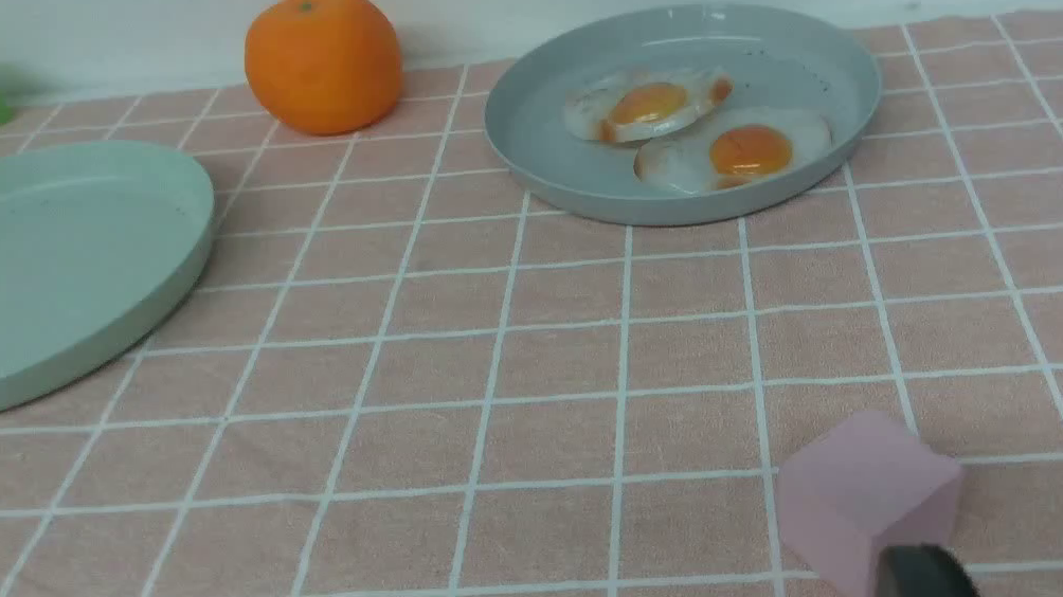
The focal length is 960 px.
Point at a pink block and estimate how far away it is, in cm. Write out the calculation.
Location: (859, 494)
Opposite edges: (810, 567), (917, 437)
Size in the image = √((917 - 810)² + (567 - 437)²) = 168 px
Physical size ≈ 5.1 cm
Distance from the camera = focal length × physical size / size in the image = 960 × 5.1 / 168 = 29.1 cm
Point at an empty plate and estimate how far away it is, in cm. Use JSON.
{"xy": [44, 261], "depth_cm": 46.2}
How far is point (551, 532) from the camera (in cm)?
31.4
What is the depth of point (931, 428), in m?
0.330
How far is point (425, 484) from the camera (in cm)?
33.6
